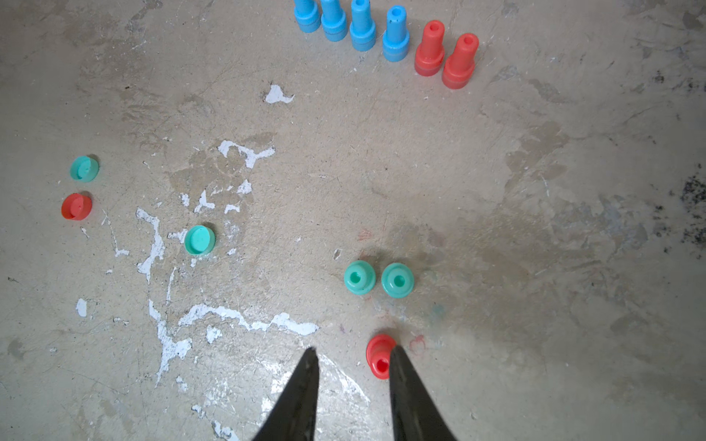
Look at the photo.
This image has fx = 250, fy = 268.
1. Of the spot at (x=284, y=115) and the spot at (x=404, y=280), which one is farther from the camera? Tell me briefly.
The farther one is the spot at (x=284, y=115).
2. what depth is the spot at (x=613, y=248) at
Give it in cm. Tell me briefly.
19.6 centimeters.
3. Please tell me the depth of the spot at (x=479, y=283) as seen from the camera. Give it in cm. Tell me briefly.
Its depth is about 20.3 centimeters.
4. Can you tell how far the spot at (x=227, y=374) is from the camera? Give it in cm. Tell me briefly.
21.3 centimeters from the camera.
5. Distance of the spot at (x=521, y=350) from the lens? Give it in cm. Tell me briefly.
Maybe 19.0 centimeters.
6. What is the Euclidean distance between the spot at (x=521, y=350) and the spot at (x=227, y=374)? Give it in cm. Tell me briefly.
approx 24.0 centimeters
